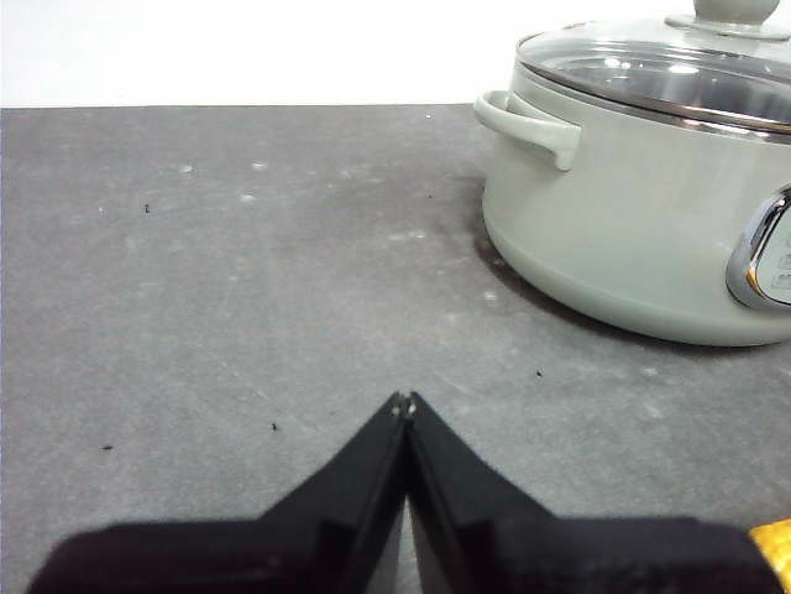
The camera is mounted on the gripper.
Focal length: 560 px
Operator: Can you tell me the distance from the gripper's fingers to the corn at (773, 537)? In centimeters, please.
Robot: 16.1 cm
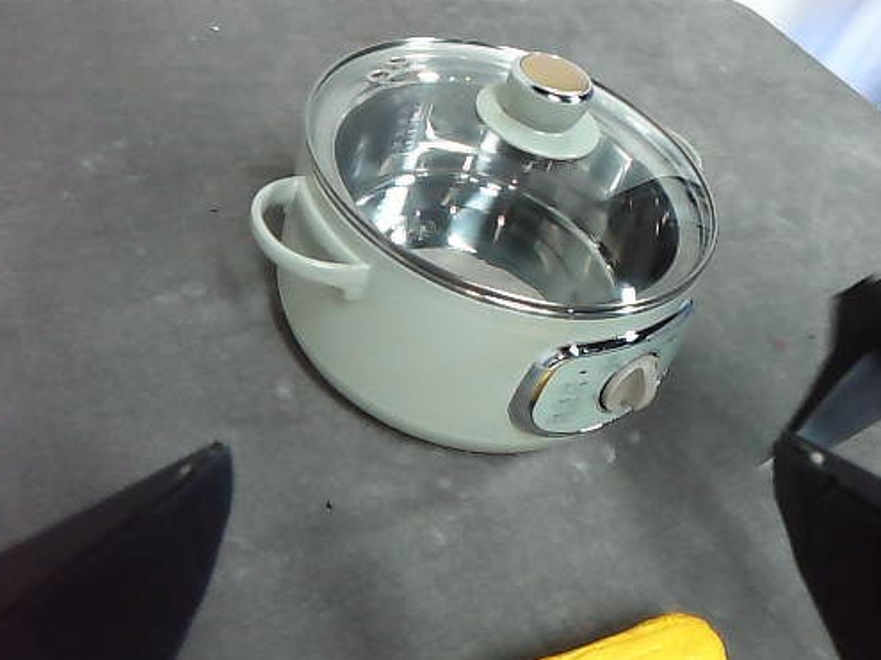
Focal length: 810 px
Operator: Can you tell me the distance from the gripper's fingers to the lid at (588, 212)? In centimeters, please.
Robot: 43.5 cm
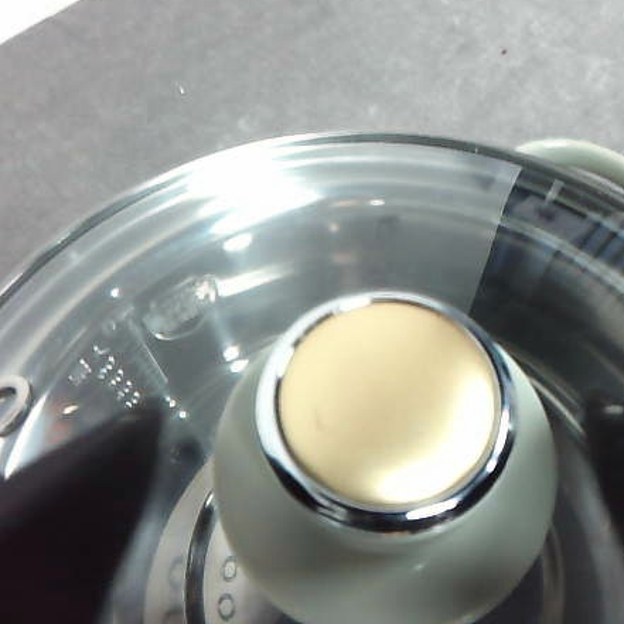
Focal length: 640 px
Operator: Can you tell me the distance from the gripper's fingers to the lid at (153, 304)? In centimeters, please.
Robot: 9.8 cm
